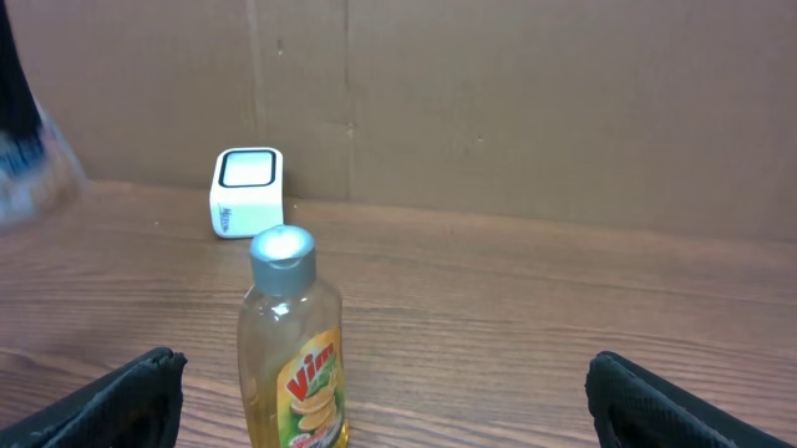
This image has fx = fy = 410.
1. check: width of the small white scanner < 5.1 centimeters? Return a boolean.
false
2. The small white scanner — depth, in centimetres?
51.7
